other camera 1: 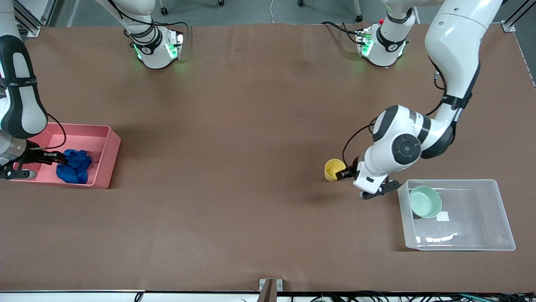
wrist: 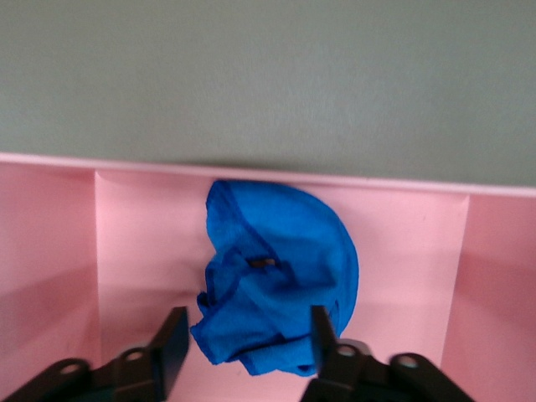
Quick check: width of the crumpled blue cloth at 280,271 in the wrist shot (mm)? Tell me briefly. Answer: My estimate is 120 mm.
